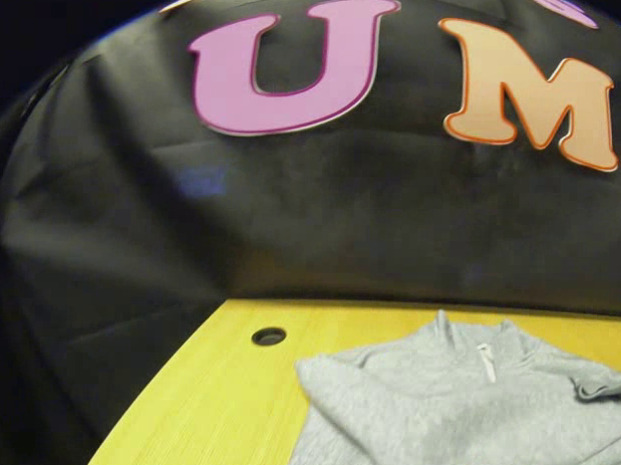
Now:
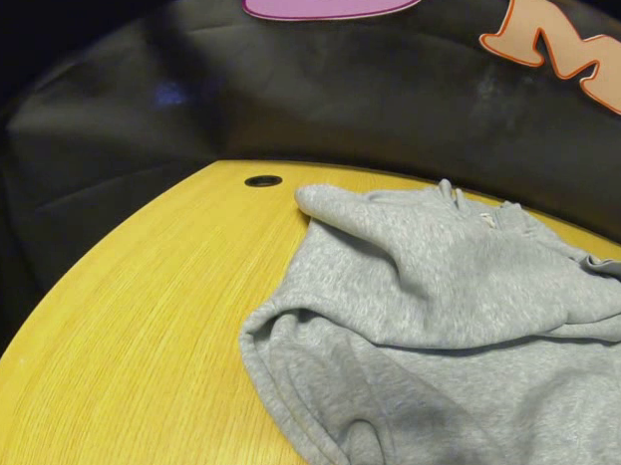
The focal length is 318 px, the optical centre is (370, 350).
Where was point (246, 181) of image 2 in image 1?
[254, 336]
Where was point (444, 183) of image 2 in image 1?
[440, 316]
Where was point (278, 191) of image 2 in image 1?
[282, 352]
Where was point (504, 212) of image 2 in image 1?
[502, 338]
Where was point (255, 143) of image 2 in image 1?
[257, 284]
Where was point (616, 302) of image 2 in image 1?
[607, 434]
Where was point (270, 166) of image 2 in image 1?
[275, 311]
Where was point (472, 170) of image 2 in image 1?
[469, 287]
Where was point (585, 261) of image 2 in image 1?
[579, 391]
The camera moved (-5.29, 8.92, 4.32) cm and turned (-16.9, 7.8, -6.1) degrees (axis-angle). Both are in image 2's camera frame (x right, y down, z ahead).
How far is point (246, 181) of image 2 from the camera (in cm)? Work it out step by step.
Match in image 1: (254, 336)
Lens distortion: too large to triangulate
Depth: about 36.7 cm
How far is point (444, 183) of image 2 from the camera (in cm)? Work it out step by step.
Match in image 1: (440, 316)
Lens distortion: too large to triangulate
Depth: about 39.4 cm
